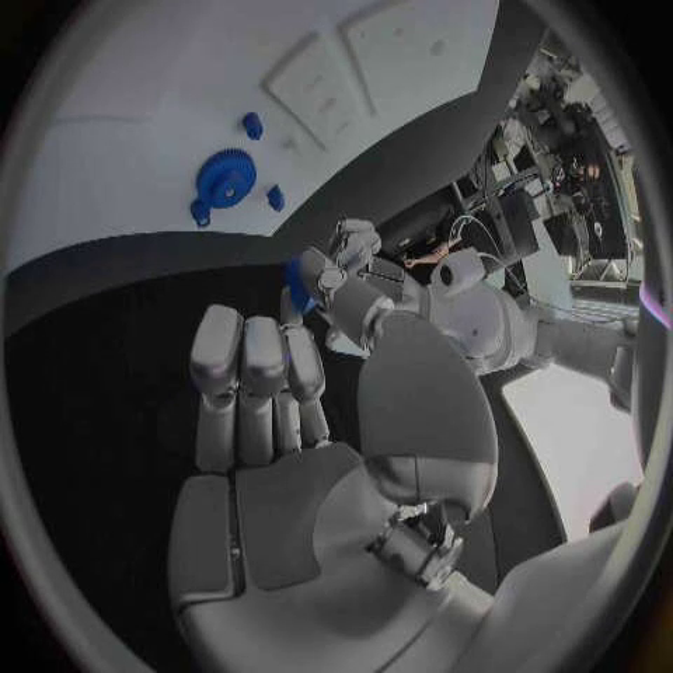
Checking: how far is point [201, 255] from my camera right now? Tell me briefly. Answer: From the lens, point [201, 255] is about 25.5 cm away.
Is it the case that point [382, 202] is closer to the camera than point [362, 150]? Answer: no
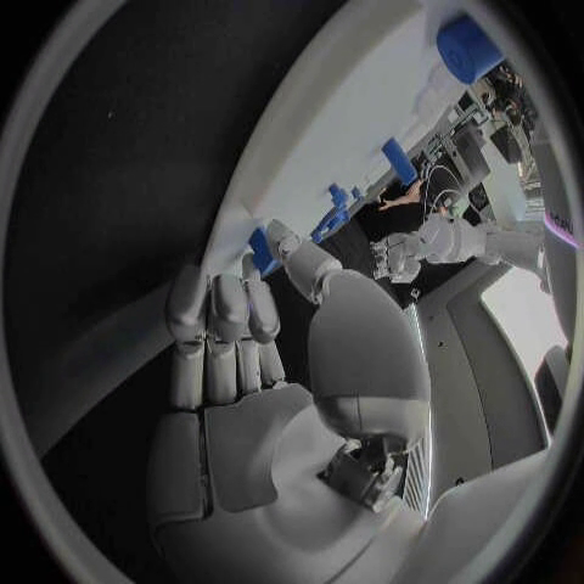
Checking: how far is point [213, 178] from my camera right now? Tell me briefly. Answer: From the lens, point [213, 178] is about 6.3 cm away.
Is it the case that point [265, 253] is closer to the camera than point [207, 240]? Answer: no
